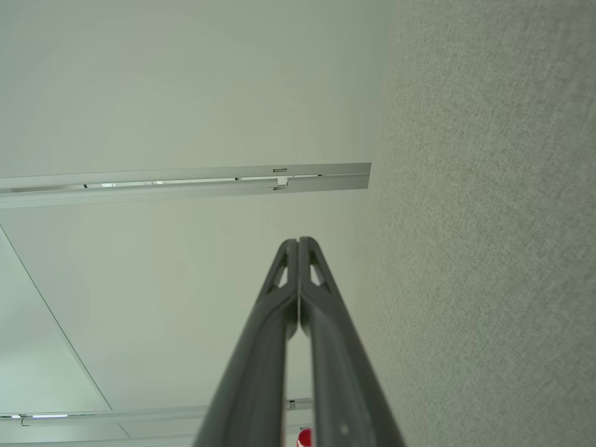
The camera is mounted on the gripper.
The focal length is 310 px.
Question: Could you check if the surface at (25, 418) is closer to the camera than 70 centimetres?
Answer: no

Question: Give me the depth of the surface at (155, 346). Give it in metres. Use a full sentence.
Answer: The surface at (155, 346) lies at roughly 1.109 metres from the camera.

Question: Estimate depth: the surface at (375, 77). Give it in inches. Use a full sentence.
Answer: The distance between the lens and the surface at (375, 77) is 26.3 inches.

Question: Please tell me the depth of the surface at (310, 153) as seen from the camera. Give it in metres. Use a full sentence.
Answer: The surface at (310, 153) appears at a camera distance of 0.757 metres.

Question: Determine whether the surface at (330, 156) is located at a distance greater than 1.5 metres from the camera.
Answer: no

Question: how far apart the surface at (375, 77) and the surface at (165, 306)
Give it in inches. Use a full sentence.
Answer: A straight line from the surface at (375, 77) to the surface at (165, 306) would be 36.1 inches long.

